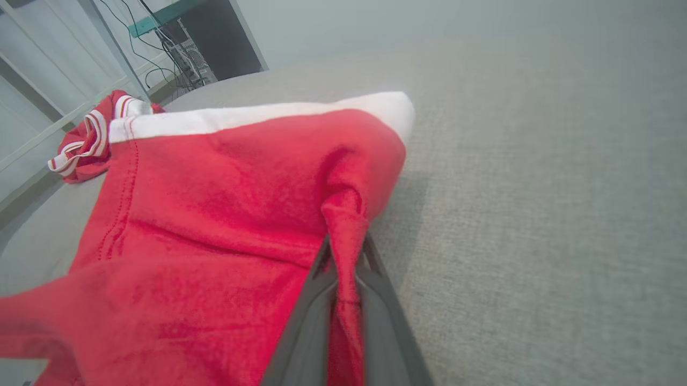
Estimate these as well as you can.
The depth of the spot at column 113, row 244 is 14.6cm.
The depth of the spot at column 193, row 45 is 125.6cm.
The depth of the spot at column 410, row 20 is 56.9cm.
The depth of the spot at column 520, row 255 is 10.7cm.
